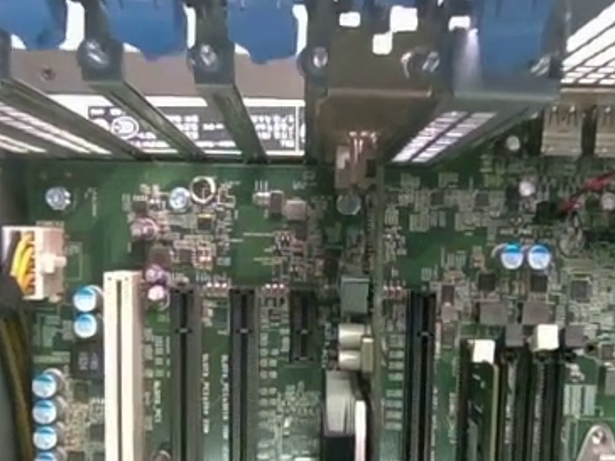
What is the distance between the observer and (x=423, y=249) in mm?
233

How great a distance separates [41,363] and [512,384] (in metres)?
0.165

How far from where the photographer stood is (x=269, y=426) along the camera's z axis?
230 mm

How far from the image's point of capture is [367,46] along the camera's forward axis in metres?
0.126

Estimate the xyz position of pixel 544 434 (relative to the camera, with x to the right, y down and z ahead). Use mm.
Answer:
(85, 73, 229)

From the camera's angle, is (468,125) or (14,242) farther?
(14,242)

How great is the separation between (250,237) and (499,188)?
8.8 centimetres

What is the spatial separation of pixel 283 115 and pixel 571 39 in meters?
0.069

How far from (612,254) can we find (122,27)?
0.187m

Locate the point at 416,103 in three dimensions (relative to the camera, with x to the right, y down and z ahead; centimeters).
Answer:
(2.1, -2.4, 13.2)

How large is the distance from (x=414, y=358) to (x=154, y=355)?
91 mm

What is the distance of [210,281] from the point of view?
0.761 feet

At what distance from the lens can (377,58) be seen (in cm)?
12.6

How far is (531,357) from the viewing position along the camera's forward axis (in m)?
0.227

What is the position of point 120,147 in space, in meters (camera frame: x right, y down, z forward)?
(-0.058, -0.025, 0.213)

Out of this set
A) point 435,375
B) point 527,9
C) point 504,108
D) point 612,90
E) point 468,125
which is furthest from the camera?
point 435,375

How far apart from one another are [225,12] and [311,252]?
125 millimetres

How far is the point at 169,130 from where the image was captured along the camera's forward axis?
18.1 cm

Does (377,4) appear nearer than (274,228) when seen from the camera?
Yes

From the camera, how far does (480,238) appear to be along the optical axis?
0.233m

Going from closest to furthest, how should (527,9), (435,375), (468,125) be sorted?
(527,9) → (468,125) → (435,375)

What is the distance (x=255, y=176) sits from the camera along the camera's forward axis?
0.234 meters

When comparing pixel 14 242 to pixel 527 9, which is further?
pixel 14 242
